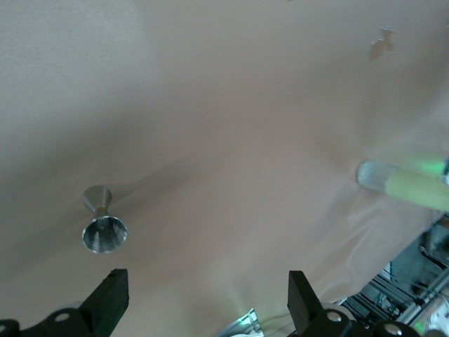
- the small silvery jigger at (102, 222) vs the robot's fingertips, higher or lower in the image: higher
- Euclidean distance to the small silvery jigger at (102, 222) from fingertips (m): 0.23
